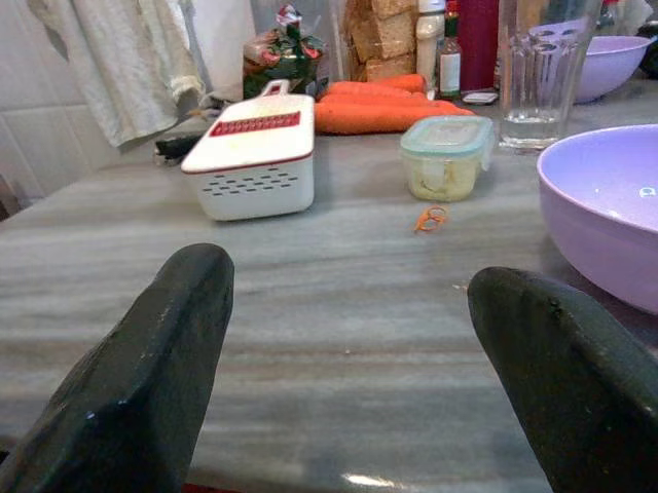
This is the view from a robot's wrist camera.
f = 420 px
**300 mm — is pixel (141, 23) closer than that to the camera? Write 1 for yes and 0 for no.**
0

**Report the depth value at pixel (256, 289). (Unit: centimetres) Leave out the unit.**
26.2

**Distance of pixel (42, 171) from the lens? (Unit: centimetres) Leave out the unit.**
102.3

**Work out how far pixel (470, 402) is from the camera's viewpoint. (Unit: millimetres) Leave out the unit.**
174

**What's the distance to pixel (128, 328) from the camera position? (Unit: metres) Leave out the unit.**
0.066

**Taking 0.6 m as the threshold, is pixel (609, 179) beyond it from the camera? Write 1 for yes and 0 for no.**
0

